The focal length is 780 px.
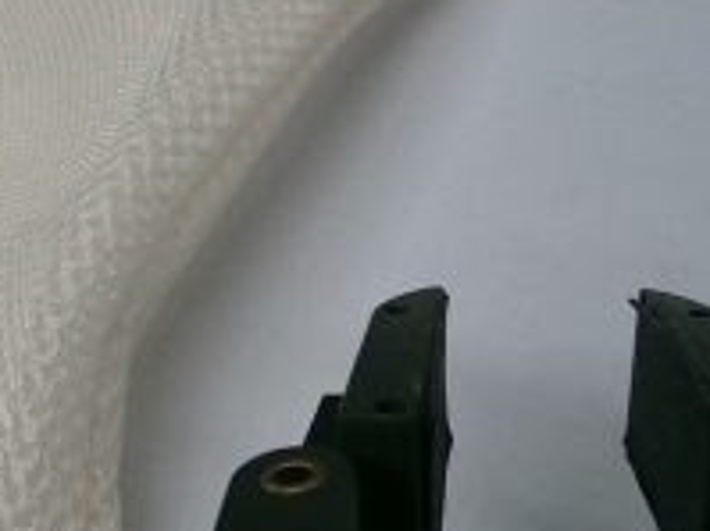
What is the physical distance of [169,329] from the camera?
0.178 meters

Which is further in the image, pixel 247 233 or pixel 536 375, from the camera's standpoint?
pixel 247 233

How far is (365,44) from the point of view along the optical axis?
0.757 feet

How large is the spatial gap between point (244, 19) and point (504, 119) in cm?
6.7

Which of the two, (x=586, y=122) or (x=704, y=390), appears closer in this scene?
(x=704, y=390)

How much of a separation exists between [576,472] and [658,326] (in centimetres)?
5.0

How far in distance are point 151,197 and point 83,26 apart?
0.115 m

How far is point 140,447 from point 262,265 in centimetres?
4.8

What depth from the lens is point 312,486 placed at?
7.0 centimetres

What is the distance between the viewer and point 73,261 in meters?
0.150

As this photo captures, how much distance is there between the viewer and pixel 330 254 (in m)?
0.180

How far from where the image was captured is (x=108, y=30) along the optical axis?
0.244m

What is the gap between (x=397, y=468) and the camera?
7.4 cm

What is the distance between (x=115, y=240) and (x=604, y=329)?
94 mm

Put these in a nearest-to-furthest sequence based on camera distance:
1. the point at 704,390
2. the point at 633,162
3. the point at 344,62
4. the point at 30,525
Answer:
the point at 704,390, the point at 30,525, the point at 633,162, the point at 344,62

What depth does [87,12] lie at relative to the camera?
253mm

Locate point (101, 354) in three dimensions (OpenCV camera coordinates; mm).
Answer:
(-45, 16, 147)

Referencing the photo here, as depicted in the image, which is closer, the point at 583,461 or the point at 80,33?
the point at 583,461

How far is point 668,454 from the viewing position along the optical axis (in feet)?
0.275

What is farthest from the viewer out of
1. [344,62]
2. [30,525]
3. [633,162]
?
[344,62]

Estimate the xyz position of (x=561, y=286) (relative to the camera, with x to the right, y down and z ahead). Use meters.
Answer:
(0.043, 0.004, 0.157)

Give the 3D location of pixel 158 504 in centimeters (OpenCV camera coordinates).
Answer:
(-3.6, 4.5, 14.9)

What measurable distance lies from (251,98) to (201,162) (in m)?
0.023
